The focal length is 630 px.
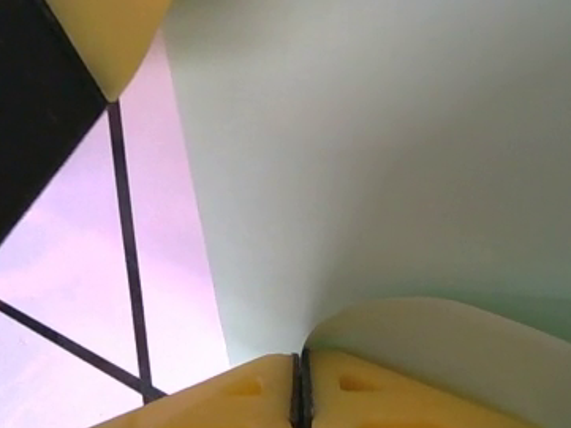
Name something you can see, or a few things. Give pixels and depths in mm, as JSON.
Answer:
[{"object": "paper", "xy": [495, 7], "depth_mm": 65}]

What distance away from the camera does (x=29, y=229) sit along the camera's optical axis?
147 millimetres

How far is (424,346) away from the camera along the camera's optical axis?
0.271 feet

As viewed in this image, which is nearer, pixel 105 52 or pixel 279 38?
pixel 105 52

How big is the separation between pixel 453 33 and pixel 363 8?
0.01 meters

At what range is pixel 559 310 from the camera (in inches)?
2.82

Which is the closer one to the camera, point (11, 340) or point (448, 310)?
point (448, 310)

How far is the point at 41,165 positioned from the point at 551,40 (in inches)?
2.08

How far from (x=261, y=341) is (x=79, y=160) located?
0.05 metres

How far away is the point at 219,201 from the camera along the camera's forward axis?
102 mm

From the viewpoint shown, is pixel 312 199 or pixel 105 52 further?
pixel 312 199

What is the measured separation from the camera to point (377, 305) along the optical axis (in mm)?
86

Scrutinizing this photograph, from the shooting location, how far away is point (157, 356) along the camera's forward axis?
0.13 m

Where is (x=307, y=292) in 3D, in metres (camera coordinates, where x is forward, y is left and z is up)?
(0.096, -0.003, -0.012)

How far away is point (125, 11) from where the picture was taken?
0.204 ft

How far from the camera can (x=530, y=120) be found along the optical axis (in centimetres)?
6.7

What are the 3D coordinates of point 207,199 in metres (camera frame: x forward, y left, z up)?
(0.104, 0.013, 0.002)

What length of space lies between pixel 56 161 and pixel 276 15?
0.123 ft
